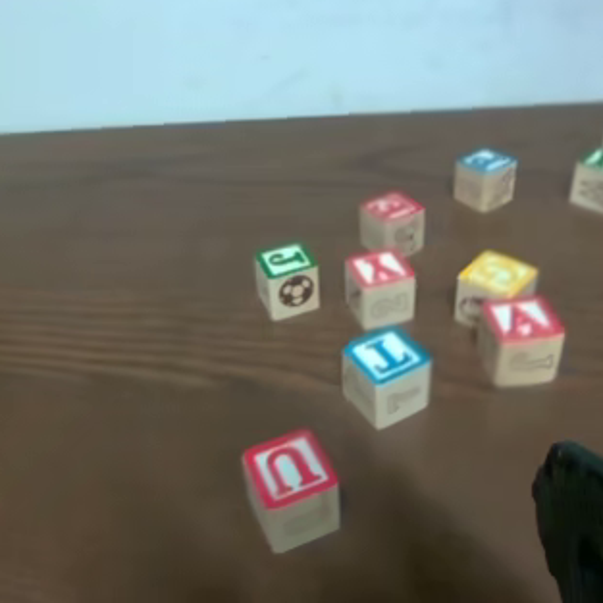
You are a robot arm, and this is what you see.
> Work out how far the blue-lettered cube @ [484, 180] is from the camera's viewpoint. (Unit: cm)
41.3
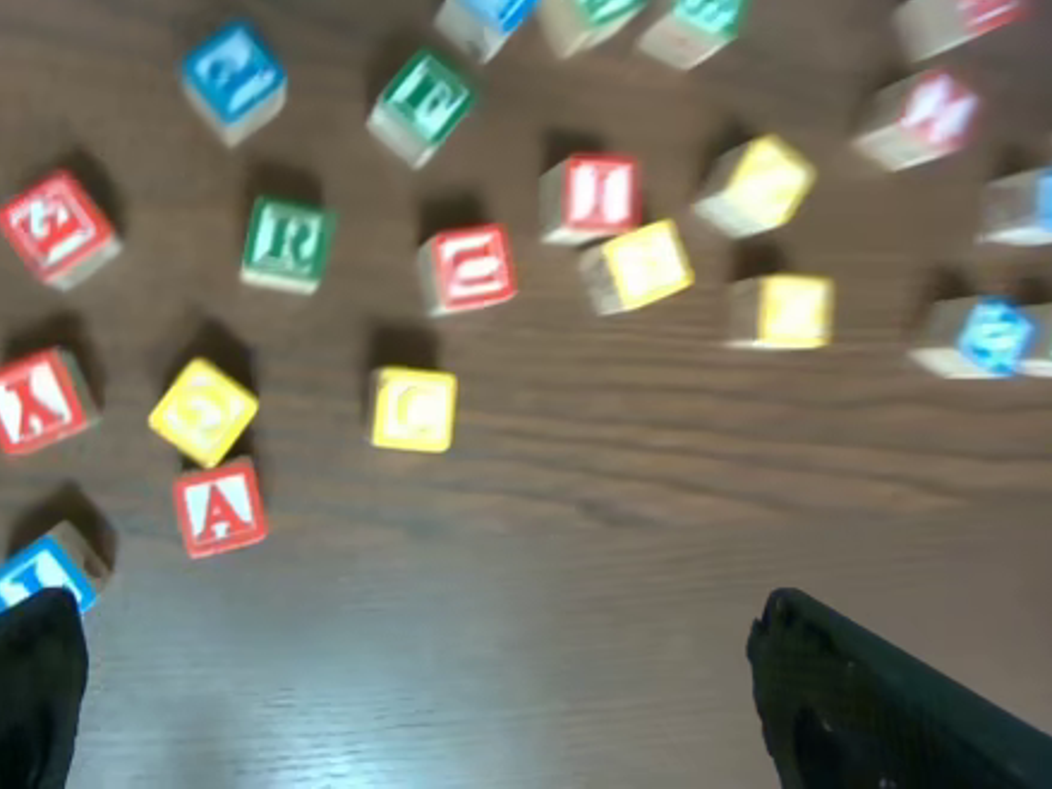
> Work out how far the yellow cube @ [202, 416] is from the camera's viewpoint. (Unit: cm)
29.0
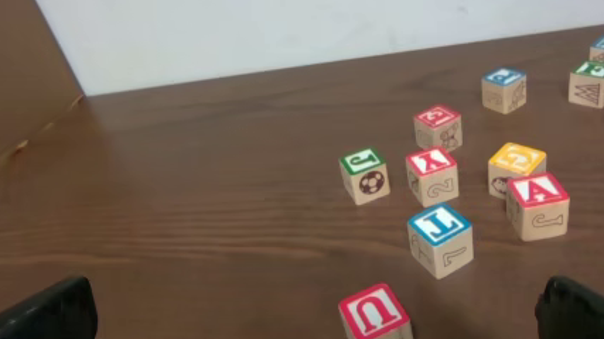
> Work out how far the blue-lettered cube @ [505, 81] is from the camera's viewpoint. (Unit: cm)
42.1
